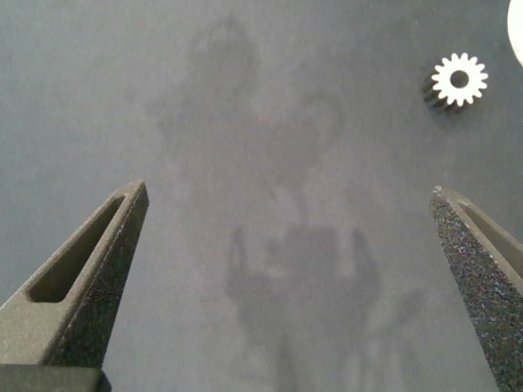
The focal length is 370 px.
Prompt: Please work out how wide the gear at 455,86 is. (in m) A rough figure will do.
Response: Probably around 0.04 m.

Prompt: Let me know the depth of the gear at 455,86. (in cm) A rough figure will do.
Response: Around 30 cm.

